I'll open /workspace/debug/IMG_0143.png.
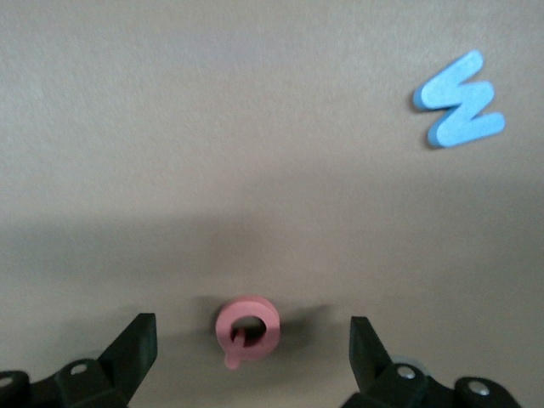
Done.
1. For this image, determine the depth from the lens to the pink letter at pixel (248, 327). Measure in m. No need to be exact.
0.17
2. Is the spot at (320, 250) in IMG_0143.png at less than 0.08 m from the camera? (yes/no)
No.
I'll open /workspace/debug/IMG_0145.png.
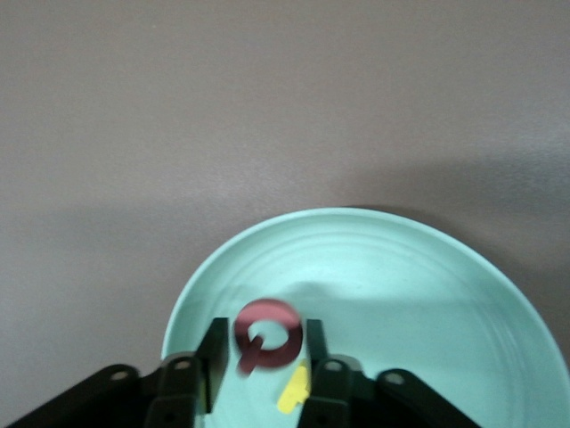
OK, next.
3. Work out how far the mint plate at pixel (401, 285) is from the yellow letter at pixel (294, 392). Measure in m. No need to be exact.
0.08
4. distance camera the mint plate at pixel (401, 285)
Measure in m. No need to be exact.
0.17
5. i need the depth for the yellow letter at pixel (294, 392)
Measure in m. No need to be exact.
0.19
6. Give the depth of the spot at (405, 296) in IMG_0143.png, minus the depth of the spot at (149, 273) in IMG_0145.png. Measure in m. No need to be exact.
-0.05
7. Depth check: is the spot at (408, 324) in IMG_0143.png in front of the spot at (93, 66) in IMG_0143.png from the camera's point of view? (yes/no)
No.
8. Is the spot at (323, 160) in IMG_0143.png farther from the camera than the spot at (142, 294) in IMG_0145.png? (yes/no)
No.
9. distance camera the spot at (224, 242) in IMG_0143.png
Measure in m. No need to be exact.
0.16
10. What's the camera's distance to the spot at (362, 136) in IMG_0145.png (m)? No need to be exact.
0.18
